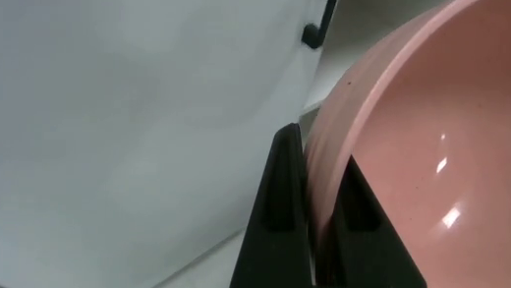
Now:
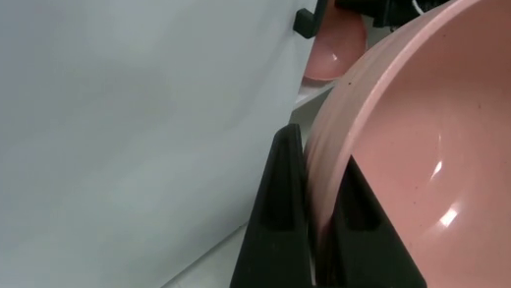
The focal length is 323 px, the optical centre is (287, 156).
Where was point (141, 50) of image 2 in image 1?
[165, 54]
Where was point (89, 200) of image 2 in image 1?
[111, 183]
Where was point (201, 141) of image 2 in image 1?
[213, 138]
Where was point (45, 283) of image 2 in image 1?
[67, 256]
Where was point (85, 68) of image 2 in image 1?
[118, 67]
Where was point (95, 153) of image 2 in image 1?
[120, 141]
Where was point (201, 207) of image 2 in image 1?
[210, 201]
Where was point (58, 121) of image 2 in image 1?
[92, 111]
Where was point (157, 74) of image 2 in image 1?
[178, 75]
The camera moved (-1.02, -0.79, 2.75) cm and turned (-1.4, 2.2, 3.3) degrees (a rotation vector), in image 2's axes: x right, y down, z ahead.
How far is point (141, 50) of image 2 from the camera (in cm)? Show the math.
Match in image 1: (165, 54)
Lens distortion: small
Corrected for the turn = (165, 54) rotated by (1.4, -2.2, -3.3) degrees = (144, 51)
Disparity in x = 144 - 141 = 3 px, too small to triangulate
Depth by eye ≈ 19.0 cm
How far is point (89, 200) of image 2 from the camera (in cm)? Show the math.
Match in image 1: (111, 183)
Lens distortion: small
Corrected for the turn = (111, 183) rotated by (1.4, -2.2, -3.3) degrees = (97, 186)
Disparity in y = 186 - 200 = -14 px
Pixels from centre = 186 - 156 = 30 px
Depth = (focal length × move down - pixels from centre × move ahead) / disparity = (323 × (-0.79) - 30 × 2.75) / (-14) = (-255.17 - 82.5) / (-14) = -337.67 / (-14) = 24.1 cm
